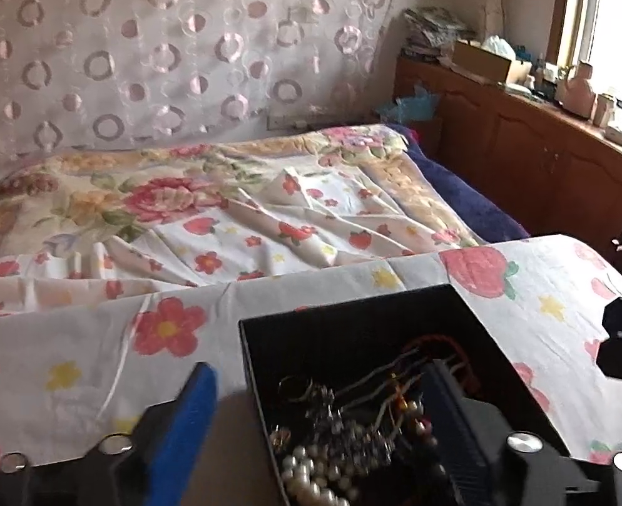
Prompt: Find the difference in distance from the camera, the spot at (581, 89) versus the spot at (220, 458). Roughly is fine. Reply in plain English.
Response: by 1018 mm

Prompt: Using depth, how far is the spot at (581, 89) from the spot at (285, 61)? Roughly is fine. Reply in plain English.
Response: Roughly 1398 mm.

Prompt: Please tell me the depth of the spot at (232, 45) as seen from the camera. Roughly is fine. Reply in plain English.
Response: I'd say 1650 mm.

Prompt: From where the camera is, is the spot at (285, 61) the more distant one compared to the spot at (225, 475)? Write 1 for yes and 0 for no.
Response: 1

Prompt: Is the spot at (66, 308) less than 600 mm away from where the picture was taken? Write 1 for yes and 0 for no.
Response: 1

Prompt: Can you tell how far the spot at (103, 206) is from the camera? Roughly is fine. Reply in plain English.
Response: Maybe 868 mm.

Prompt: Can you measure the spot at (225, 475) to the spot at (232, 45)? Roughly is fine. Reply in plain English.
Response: roughly 1885 mm

